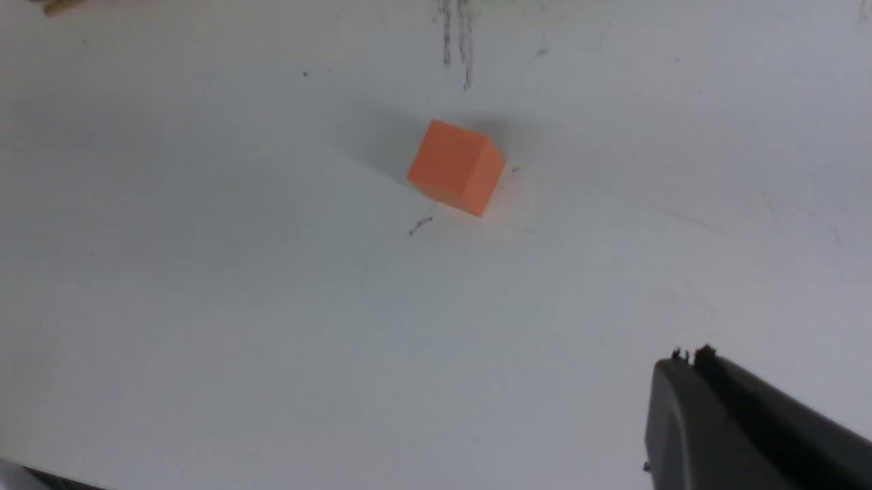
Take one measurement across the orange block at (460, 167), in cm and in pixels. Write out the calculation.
Real span ≈ 4.7 cm
Opposite edges: (419, 149), (496, 184)
Apparent span = √((496 - 419)² + (184 - 149)²) = 85 px
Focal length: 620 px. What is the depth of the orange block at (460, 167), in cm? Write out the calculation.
Depth = focal length · real span / apparent span = 620 · 4.7 / 85 = 34.3 cm
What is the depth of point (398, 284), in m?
0.35
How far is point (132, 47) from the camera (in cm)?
48.3
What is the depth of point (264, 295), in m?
0.39
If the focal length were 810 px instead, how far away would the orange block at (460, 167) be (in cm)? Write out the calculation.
Depth = focal length · real span / apparent span = 810 · 4.7 / 85 = 44.8 cm
